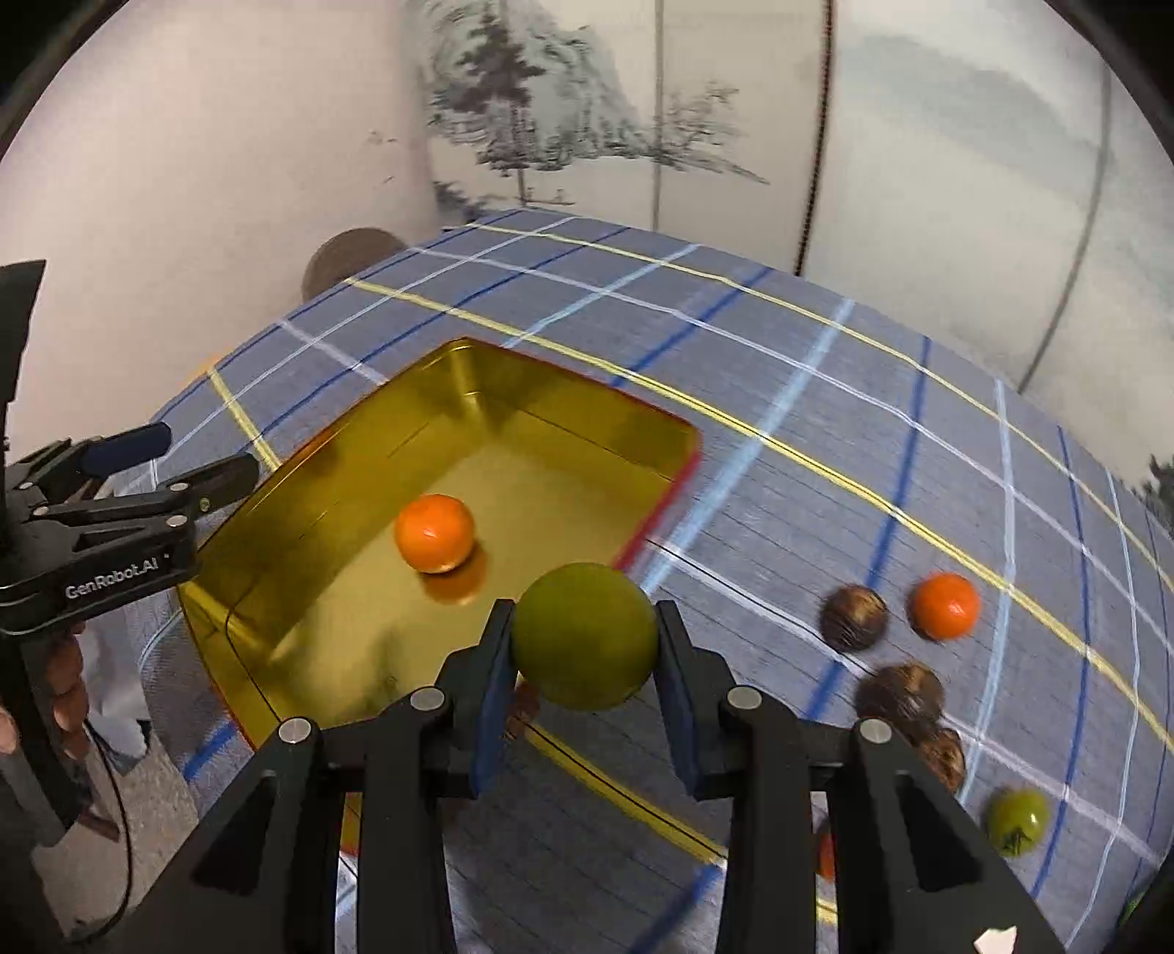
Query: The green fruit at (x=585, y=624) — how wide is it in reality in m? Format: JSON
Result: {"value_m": 0.034}
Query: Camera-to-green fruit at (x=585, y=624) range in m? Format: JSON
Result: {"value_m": 0.095}
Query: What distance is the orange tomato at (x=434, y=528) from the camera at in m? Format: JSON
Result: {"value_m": 0.199}
